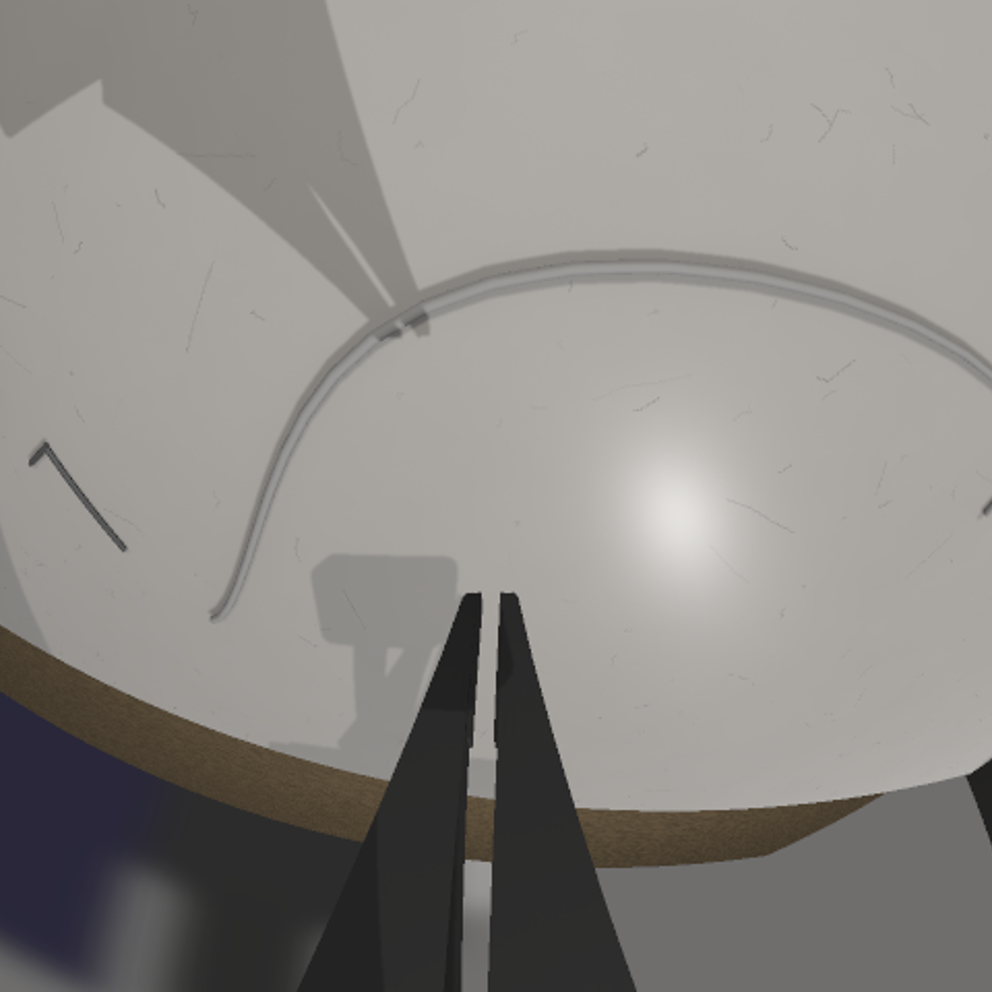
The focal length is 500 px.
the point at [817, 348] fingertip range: 12.4 centimeters
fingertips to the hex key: 20.6 centimeters
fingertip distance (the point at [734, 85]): 14.7 centimeters
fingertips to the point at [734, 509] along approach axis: 5.6 centimeters
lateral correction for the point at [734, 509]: right
